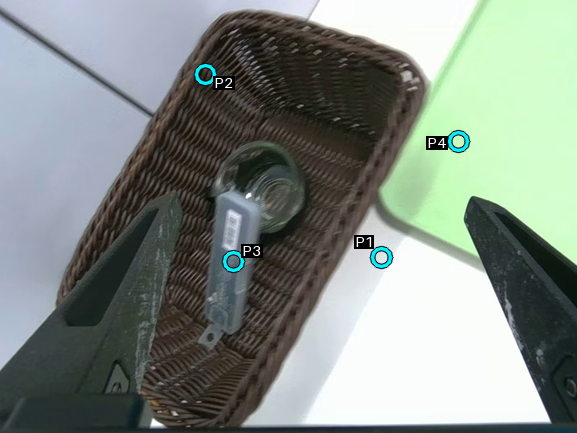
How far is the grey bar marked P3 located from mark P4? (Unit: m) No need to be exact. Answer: 0.21 metres
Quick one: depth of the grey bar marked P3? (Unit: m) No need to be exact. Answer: 0.31 metres
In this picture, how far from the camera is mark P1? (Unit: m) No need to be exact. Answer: 0.33 metres
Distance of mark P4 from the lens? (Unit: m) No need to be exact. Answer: 0.32 metres
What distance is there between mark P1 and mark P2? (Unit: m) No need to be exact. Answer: 0.22 metres
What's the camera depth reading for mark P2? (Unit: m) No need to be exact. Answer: 0.34 metres
